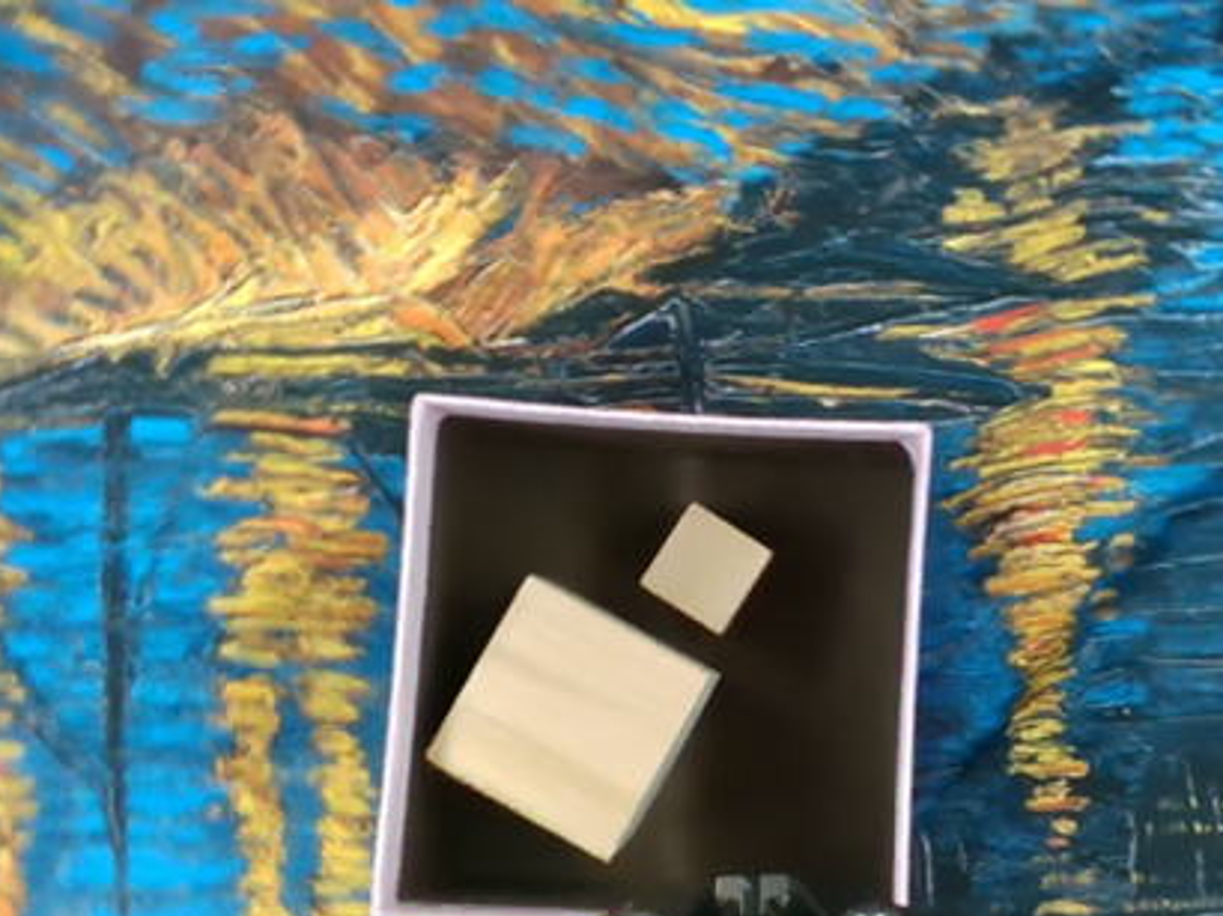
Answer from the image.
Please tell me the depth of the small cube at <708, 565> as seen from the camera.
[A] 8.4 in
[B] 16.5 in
B
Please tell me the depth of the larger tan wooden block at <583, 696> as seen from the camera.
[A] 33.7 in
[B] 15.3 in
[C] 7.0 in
B
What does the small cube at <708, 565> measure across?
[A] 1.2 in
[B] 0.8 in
A
